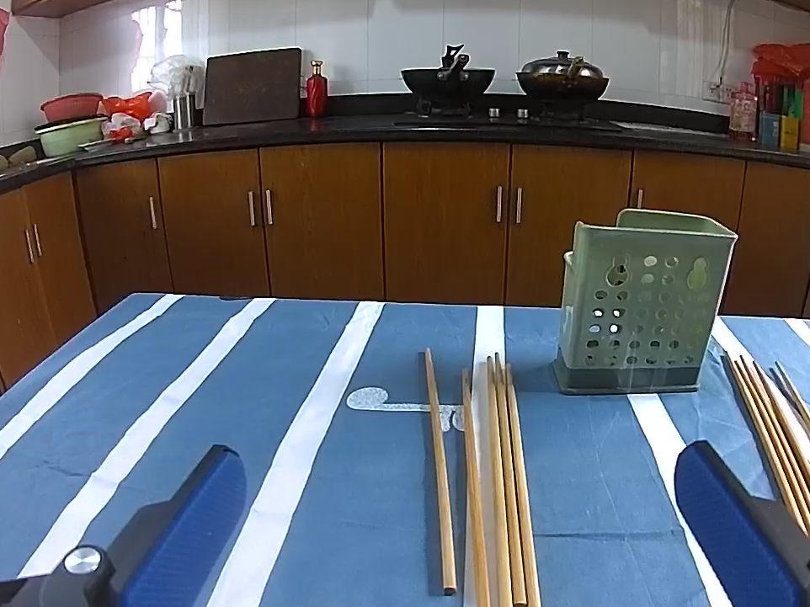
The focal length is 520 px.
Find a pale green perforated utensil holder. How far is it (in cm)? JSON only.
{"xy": [644, 284], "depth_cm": 38.4}
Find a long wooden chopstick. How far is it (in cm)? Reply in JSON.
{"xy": [523, 488], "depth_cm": 30.9}
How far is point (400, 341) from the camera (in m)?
0.50
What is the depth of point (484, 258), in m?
1.61
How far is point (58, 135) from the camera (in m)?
1.57
